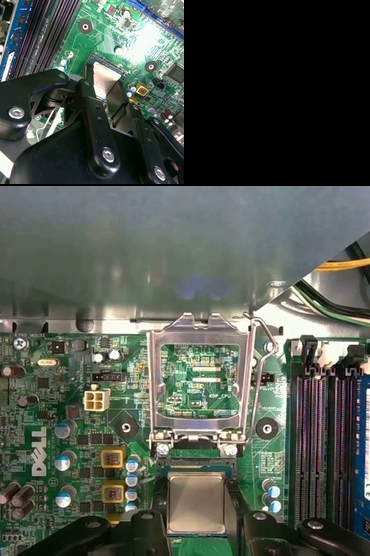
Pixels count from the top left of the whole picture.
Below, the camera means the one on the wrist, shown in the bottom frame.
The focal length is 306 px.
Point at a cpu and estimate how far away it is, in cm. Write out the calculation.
Pixel: (197, 504)
Opposite edges: (196, 472), (196, 534)
Span in the image = 534 - 472 = 62 px
Actual span: about 3.2 cm
Depth = focal length * actual span / span in the image = 306 * 3.2 / 62 = 15.8 cm
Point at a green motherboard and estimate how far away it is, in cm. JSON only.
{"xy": [48, 418], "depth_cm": 16.1}
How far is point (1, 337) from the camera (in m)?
0.160
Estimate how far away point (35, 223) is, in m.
0.058
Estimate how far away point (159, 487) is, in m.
0.146
